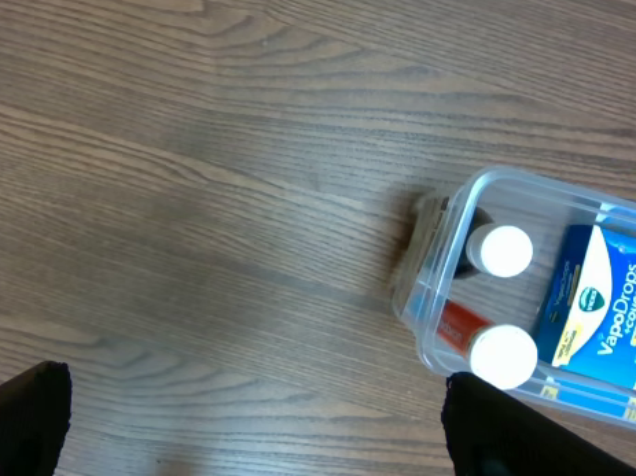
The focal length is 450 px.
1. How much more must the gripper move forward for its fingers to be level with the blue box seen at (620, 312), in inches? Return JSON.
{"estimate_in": 8.1}
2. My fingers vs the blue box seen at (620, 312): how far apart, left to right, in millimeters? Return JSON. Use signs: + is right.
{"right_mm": 278}
